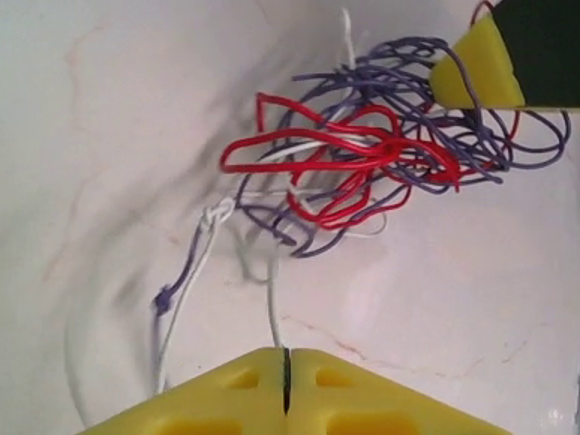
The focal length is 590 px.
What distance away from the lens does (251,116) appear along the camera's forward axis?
0.242m

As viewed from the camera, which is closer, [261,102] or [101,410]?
[101,410]

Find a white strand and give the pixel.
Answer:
(273, 312)

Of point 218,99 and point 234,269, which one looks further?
point 218,99

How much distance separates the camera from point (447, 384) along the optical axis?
0.242 metres

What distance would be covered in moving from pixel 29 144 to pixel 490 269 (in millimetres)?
212

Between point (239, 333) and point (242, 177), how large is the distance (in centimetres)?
6.0

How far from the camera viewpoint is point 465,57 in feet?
0.693

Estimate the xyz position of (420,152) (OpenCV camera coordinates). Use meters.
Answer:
(0.049, -0.025, 0.221)

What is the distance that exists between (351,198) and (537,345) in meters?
0.122

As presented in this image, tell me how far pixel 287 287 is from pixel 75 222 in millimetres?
78

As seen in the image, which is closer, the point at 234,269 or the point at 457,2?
the point at 234,269

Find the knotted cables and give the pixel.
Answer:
[369,156]

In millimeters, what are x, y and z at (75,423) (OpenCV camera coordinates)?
(-58, 55, 163)

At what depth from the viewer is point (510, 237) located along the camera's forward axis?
306mm

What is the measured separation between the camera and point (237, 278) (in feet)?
0.682

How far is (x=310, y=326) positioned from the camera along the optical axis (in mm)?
217

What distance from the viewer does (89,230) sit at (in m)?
0.185

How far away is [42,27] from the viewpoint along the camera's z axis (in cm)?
20.4
